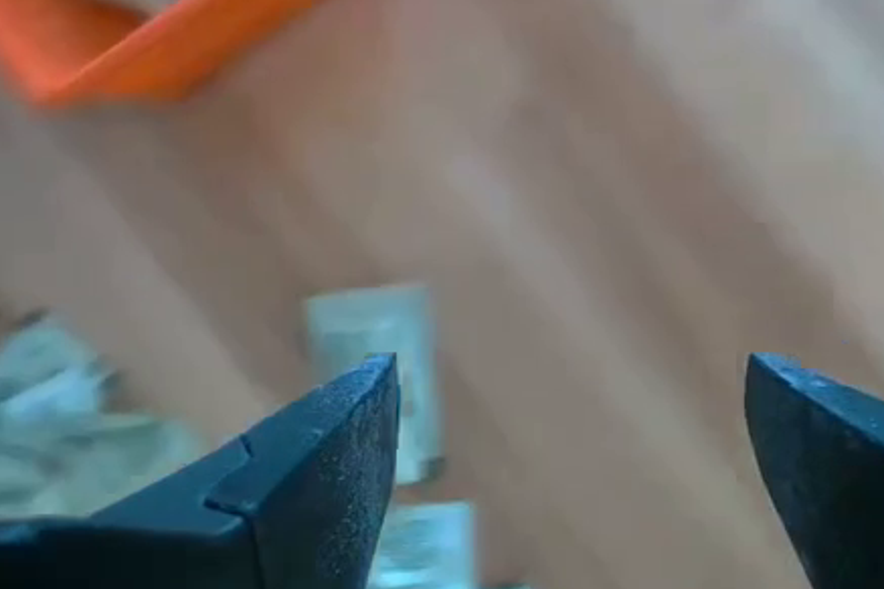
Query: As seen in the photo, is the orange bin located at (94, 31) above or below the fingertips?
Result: above
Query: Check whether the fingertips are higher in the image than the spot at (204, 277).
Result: no
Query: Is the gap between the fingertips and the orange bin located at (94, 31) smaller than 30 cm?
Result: yes
